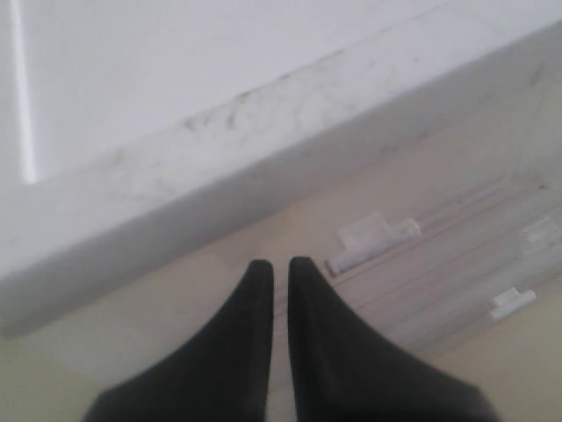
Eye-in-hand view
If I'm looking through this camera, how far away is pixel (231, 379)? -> 5.9 centimetres
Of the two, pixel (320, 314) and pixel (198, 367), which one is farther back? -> Pixel (320, 314)
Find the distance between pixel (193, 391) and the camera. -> 5.6 centimetres
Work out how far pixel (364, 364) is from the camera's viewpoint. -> 6.7 centimetres
